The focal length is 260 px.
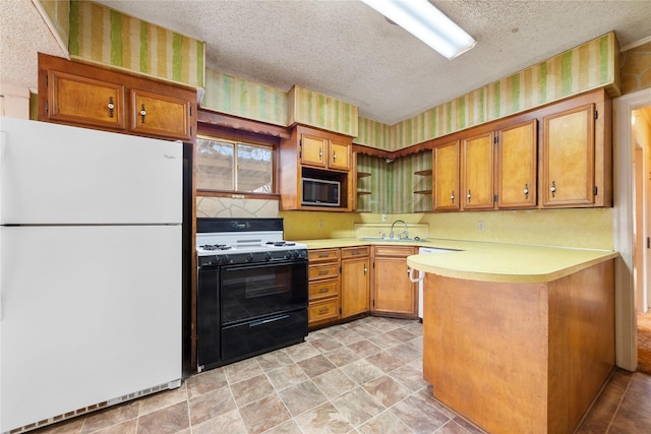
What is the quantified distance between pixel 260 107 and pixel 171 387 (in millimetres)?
2519

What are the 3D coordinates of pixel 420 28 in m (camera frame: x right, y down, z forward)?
(0.63, -1.25, 1.75)

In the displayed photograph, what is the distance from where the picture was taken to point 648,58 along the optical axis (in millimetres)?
2008

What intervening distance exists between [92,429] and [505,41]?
3.77 metres

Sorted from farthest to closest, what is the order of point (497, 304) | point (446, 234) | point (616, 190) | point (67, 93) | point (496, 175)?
point (446, 234), point (496, 175), point (616, 190), point (67, 93), point (497, 304)

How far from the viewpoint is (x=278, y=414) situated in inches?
62.0

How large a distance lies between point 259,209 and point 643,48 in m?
3.54

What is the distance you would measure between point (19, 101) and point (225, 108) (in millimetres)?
1580

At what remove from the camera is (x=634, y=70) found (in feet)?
6.78

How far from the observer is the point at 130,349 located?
163 cm

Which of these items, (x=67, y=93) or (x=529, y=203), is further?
(x=529, y=203)

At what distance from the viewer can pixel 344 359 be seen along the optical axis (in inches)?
86.2

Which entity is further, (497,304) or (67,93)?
(67,93)

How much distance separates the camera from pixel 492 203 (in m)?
2.66

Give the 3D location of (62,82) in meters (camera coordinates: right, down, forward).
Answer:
(-1.70, -0.87, 1.70)

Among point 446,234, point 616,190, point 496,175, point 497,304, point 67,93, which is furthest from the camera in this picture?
point 446,234

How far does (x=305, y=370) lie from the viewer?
6.64 ft

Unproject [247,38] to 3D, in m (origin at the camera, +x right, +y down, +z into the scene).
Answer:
(-0.61, -1.40, 2.06)

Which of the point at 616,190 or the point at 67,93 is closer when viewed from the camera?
the point at 67,93

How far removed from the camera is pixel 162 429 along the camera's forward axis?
4.77 ft

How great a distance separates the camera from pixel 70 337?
148 cm

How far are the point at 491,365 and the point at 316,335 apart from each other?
163 cm

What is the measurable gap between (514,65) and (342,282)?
2.63m
